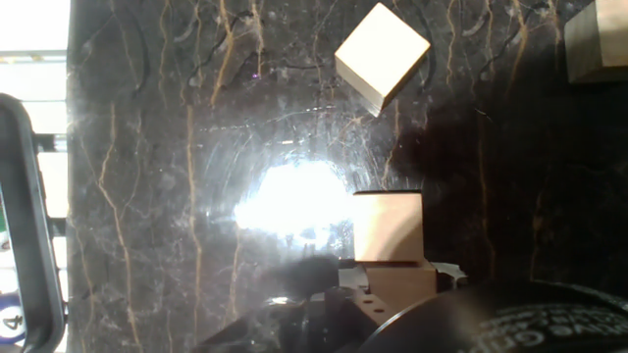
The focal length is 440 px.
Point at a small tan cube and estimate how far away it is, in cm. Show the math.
Position in the image: (383, 49)
Endpoints: (354, 86), (406, 24)
Apparent size = √((406 - 354)² + (86 - 24)²) = 81 px
True size ≈ 3.6 cm
Depth = focal length × true size / apparent size = 440 × 3.6 / 81 = 19.6 cm
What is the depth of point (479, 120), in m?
0.220
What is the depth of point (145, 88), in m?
0.232
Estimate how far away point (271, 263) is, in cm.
22.6
